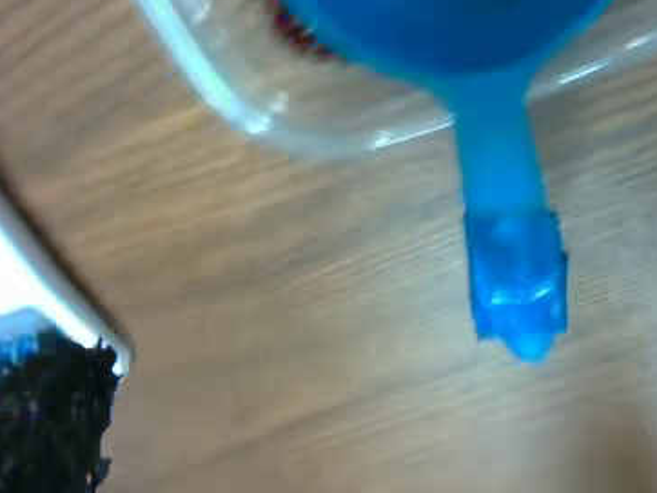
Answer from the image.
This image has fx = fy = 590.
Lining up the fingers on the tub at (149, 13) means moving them 95 mm left and 31 mm up.
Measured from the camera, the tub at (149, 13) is 220 mm away.
